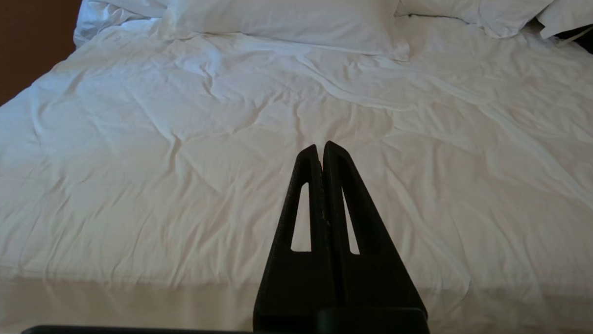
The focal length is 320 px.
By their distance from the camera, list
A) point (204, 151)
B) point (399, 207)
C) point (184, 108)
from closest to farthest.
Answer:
point (399, 207), point (204, 151), point (184, 108)

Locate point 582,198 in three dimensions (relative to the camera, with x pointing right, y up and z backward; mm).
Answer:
(462, -51, -506)

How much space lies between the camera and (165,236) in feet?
1.595

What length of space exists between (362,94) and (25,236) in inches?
28.05

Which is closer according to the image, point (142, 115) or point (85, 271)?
point (85, 271)

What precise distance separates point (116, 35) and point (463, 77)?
1.107m

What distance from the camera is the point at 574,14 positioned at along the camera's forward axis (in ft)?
2.686

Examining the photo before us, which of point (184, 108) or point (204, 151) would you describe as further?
point (184, 108)

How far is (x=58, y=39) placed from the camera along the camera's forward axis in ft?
6.143

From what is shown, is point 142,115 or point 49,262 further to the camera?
point 142,115

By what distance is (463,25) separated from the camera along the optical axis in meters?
1.060

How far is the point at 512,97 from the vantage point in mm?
729

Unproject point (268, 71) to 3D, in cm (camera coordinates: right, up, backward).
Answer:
(-7.7, 26.0, -85.8)

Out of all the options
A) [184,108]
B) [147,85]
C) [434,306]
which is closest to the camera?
[434,306]

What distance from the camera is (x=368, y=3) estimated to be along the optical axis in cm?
93.8

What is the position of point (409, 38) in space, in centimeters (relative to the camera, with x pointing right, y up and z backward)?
(35.6, 40.4, -99.3)

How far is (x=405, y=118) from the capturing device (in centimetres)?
68.4

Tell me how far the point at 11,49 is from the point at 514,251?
2.227 m

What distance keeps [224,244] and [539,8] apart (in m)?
1.107

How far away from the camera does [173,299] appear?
18.74 inches

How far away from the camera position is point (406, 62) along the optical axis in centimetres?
87.7

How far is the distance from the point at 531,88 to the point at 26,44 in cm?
227.0

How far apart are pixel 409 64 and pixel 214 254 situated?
0.718 meters
